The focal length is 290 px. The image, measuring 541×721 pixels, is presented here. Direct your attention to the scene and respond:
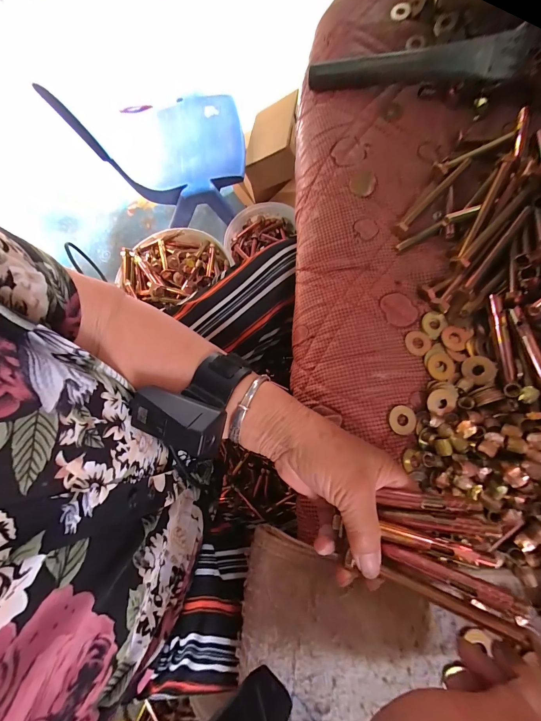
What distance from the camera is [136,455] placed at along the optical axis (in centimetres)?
21.9

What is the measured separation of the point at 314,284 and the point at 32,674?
1.039 feet

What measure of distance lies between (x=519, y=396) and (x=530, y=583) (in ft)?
0.453

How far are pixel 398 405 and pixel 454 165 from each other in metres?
0.262

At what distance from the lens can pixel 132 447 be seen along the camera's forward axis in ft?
0.705

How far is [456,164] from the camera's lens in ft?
0.963

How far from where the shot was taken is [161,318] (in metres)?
0.253

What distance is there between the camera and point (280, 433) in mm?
213

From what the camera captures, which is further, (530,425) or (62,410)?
(530,425)

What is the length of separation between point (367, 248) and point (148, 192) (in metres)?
0.572

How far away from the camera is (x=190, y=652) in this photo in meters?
0.280

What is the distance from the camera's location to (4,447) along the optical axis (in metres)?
0.150

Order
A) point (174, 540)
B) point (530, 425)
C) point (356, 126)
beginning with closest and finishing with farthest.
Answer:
point (530, 425), point (174, 540), point (356, 126)

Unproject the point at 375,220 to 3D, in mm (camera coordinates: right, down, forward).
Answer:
(111, -148, 297)

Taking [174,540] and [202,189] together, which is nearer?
[174,540]

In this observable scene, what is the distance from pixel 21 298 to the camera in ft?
0.595

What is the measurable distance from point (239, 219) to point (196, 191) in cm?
11.4

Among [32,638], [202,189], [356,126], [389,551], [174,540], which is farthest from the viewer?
[202,189]

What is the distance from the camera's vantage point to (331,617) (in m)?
0.217

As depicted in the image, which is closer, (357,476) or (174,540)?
(357,476)

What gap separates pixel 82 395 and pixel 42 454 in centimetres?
4.0

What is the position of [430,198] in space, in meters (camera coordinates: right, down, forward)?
(0.168, -0.170, 0.294)

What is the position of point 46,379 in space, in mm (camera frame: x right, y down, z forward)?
(-132, 11, 171)
